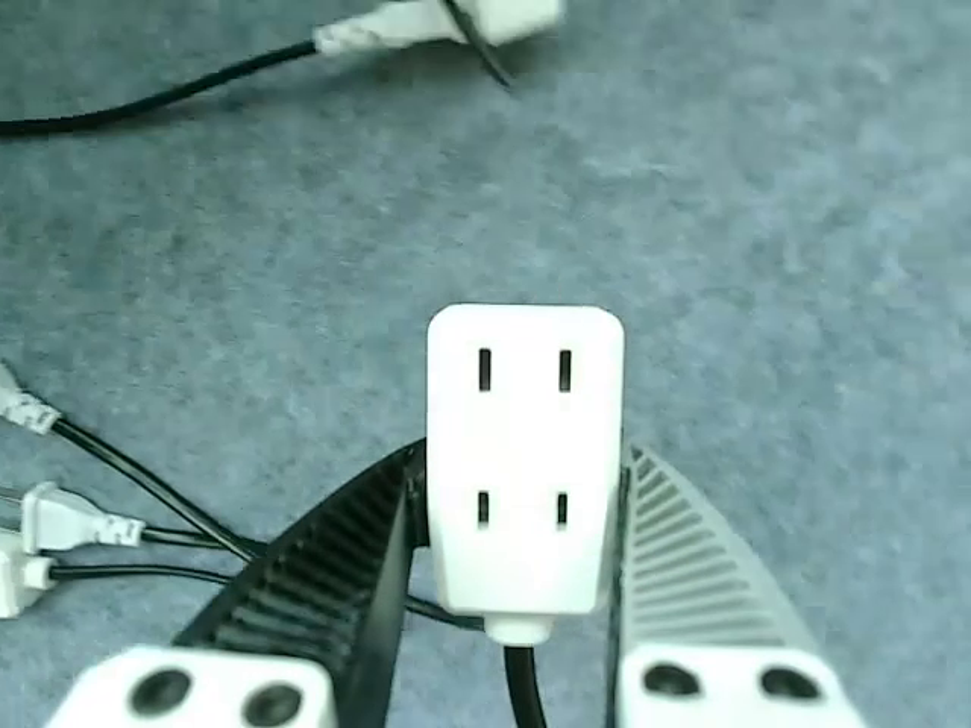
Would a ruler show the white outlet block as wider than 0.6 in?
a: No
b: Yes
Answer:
b: Yes
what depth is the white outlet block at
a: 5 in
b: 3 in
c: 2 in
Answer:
a: 5 in
